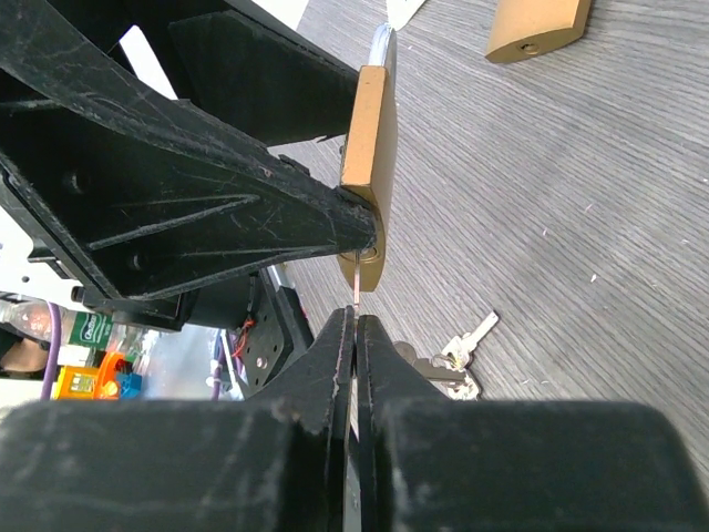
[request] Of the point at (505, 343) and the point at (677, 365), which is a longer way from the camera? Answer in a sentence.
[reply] Comparing the point at (505, 343) with the point at (677, 365), the object at greater depth is the point at (505, 343).
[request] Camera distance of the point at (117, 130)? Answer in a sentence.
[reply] From the viewpoint of this photo, the point at (117, 130) is 107 millimeters away.
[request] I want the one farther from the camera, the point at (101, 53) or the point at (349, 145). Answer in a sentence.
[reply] Between the point at (101, 53) and the point at (349, 145), the greater distance from the camera belongs to the point at (349, 145).
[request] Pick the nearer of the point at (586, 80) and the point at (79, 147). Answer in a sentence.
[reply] Of the point at (586, 80) and the point at (79, 147), the shallower in depth is the point at (79, 147).
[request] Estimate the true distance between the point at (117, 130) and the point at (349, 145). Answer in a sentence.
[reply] The distance from the point at (117, 130) to the point at (349, 145) is 61 millimeters.
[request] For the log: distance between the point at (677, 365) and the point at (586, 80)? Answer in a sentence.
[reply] From the point at (677, 365) to the point at (586, 80) it is 136 millimeters.
